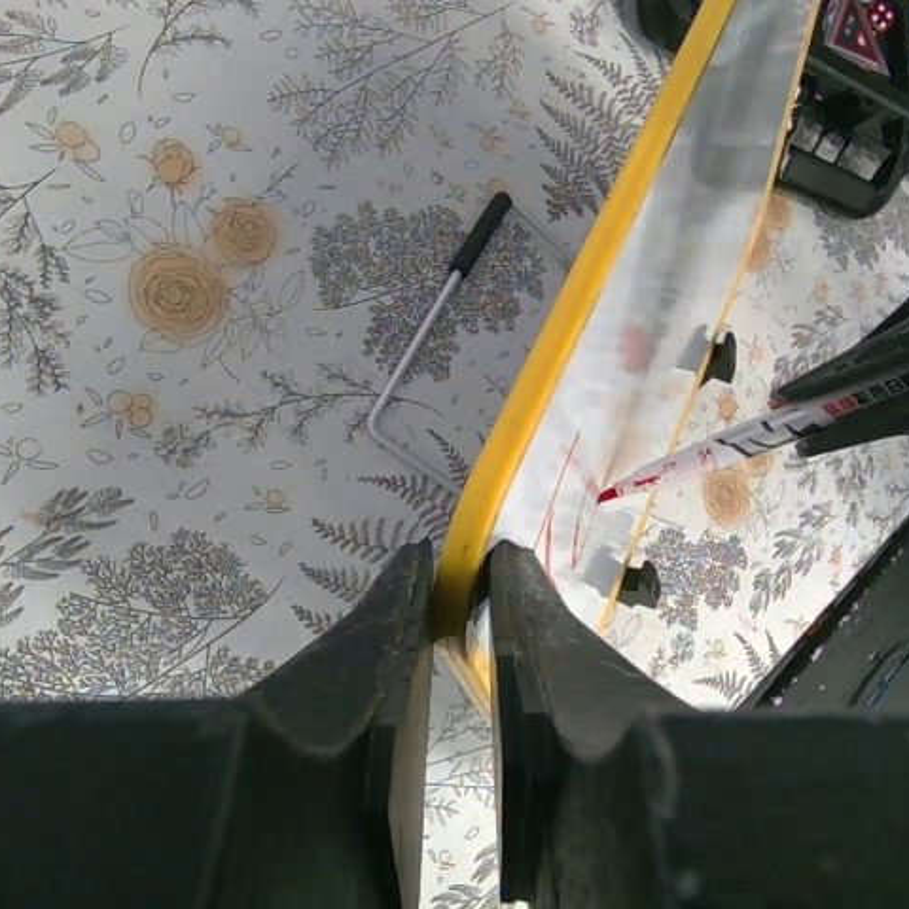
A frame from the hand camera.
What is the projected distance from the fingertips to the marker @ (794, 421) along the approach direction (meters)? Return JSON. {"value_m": 0.071}
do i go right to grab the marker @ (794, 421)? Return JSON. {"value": true}
